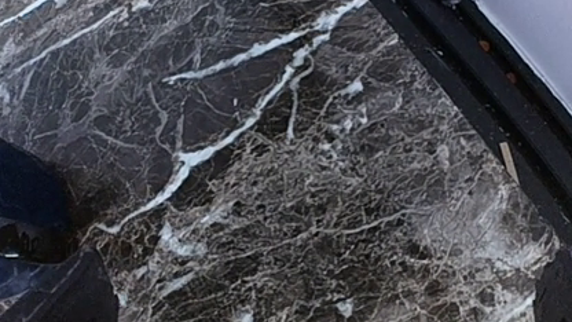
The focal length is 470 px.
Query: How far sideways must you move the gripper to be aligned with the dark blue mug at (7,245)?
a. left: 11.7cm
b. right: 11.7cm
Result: a. left: 11.7cm
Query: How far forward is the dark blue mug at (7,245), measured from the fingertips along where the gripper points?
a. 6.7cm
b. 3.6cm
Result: b. 3.6cm
